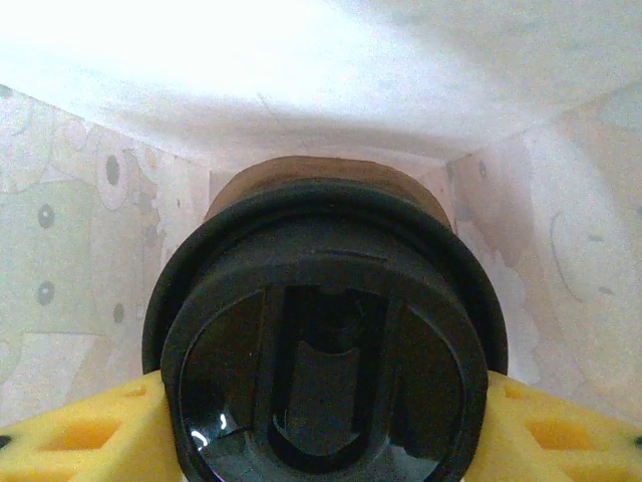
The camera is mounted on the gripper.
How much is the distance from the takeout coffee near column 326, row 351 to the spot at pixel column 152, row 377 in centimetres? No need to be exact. Straight-line distance, the takeout coffee near column 326, row 351 to the spot at pixel column 152, row 377: 4 centimetres.
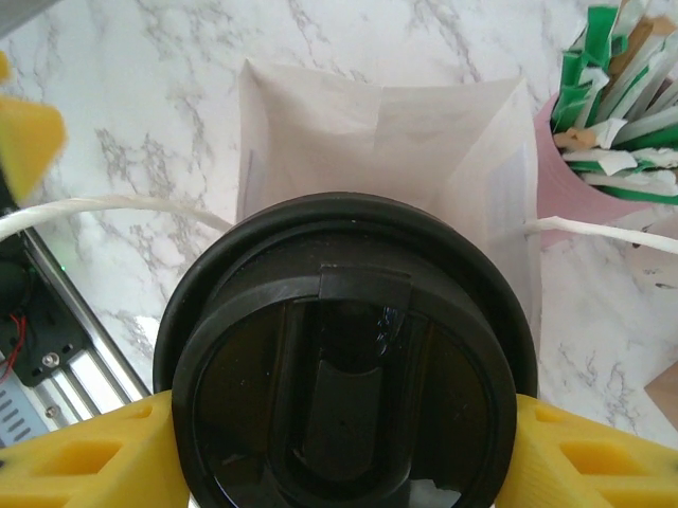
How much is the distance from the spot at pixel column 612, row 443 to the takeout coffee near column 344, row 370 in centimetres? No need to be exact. Straight-line distance, the spot at pixel column 612, row 443 to the takeout coffee near column 344, row 370: 5 centimetres.
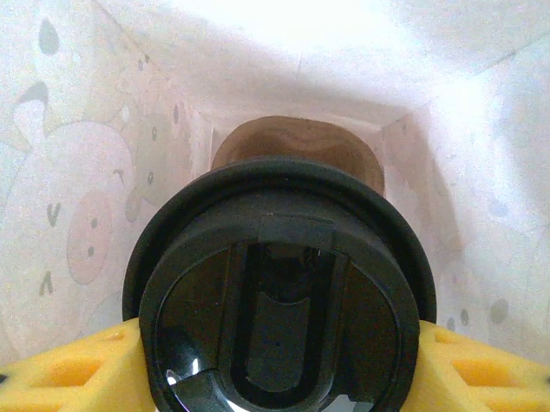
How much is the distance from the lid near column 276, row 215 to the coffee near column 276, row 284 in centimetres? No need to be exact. Straight-line distance, the lid near column 276, row 215 to the coffee near column 276, row 284: 2 centimetres.
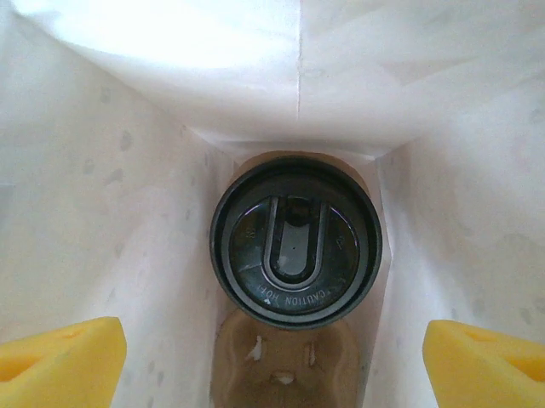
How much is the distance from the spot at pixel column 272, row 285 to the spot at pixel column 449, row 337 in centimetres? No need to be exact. Straight-line distance, the spot at pixel column 272, row 285 to the spot at pixel column 449, row 337: 9 centimetres.
